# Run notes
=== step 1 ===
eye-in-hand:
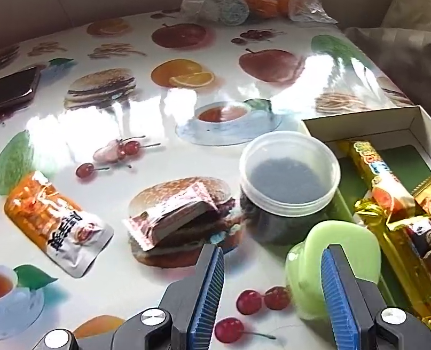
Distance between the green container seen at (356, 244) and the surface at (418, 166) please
0.175 meters or so.
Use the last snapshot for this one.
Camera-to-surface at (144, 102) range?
Around 0.364 meters.
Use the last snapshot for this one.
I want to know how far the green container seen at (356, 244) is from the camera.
It's 0.178 meters away.
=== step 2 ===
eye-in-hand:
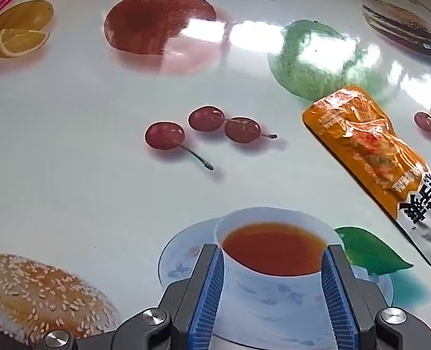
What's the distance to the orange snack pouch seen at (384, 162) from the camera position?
I'd say 0.167 meters.
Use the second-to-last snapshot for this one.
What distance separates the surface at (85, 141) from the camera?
0.327 meters.
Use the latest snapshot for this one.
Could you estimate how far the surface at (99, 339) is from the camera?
The camera is 0.079 meters from the surface at (99, 339).
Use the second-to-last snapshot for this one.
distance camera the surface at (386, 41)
I'd say 0.581 meters.
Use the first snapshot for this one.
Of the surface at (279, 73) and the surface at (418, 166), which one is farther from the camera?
The surface at (279, 73), it's more distant.
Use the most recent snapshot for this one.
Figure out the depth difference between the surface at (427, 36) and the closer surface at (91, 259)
About 0.120 meters further away.
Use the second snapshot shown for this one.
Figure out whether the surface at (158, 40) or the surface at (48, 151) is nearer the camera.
Pretty sure it's the surface at (48, 151).
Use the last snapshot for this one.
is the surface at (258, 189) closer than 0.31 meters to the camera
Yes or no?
Yes
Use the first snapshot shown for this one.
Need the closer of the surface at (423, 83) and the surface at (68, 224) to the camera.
The surface at (68, 224) is closer.
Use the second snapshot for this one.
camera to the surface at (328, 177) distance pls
I'd estimate 0.168 meters.
